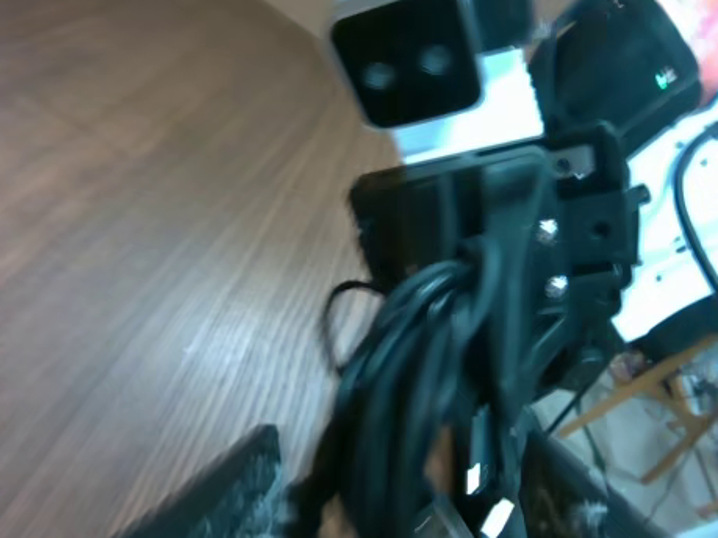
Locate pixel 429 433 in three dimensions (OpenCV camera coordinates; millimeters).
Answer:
(14, 32, 96)

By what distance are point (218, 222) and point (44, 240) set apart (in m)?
0.132

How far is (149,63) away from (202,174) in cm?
16.0

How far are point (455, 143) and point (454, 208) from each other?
2.6cm

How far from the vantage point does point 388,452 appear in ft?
0.317

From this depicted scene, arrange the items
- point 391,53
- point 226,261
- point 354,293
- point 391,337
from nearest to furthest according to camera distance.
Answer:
point 391,337 < point 391,53 < point 226,261 < point 354,293

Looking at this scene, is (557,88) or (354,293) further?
(354,293)

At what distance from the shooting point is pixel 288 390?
1.269 ft

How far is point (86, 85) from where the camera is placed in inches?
18.96

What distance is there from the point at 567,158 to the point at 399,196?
0.060 m

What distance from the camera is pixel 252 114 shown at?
0.591 m

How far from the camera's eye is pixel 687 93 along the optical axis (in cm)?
21.1

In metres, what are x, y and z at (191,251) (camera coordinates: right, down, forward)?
(-0.133, -0.014, 0.423)

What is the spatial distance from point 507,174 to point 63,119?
0.420 m

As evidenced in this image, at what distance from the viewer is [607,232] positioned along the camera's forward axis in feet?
0.575

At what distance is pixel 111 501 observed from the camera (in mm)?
287

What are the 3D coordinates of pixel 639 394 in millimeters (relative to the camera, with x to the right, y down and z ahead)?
(1253, 565, 2148)

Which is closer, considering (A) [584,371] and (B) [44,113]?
(A) [584,371]

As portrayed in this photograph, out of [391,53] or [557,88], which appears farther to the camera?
[557,88]

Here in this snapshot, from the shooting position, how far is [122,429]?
0.313 m

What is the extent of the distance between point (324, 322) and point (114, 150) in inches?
9.02

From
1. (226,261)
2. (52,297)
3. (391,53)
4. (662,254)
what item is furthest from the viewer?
(226,261)

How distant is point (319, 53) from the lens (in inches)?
31.01
